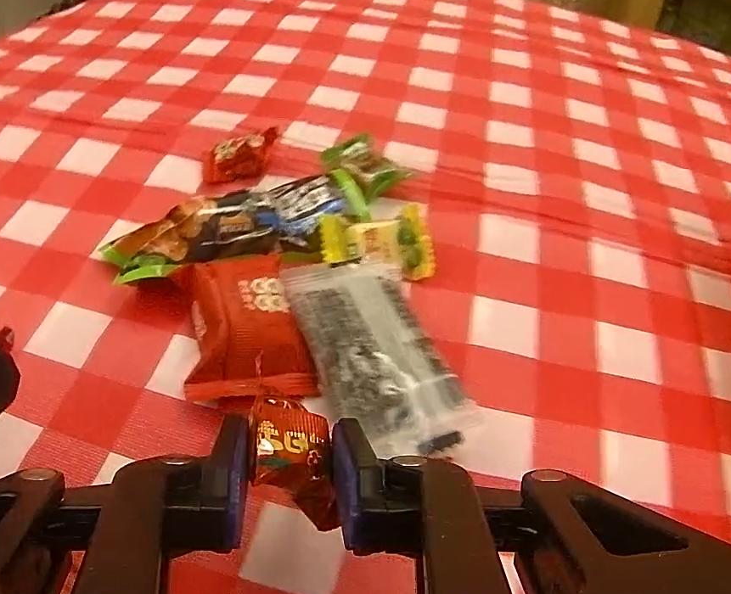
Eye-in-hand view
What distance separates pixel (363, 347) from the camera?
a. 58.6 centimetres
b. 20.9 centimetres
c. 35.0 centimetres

b.

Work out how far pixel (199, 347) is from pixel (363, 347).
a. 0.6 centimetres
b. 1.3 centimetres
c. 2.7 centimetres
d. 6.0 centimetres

d.

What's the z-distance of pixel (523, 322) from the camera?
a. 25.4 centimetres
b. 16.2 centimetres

a.

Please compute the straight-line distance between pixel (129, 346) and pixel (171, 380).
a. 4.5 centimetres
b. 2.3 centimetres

b.

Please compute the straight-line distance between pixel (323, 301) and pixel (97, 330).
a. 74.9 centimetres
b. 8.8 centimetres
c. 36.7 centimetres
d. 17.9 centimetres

b.

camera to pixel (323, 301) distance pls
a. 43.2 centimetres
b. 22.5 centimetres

b.

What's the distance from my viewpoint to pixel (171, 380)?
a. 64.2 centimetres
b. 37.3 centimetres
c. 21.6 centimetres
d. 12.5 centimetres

c.

